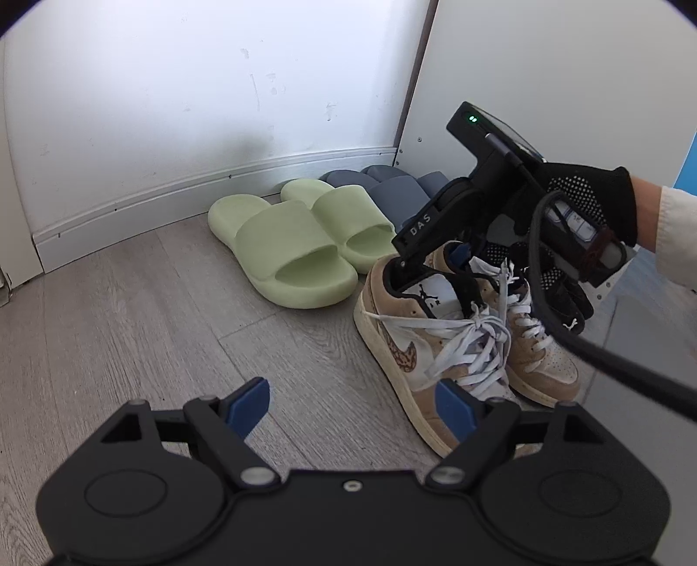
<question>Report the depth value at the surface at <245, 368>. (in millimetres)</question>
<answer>295 mm, roughly.</answer>
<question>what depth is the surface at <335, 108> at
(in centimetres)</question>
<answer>50.5 cm, roughly.</answer>
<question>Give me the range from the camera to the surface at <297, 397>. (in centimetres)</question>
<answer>It's roughly 28.5 cm from the lens.</answer>
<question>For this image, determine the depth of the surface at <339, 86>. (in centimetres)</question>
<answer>The depth is 47.7 cm.</answer>
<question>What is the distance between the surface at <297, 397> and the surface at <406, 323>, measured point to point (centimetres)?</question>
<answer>It comes to 11.9 cm.</answer>
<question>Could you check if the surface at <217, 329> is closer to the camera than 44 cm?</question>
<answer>yes</answer>
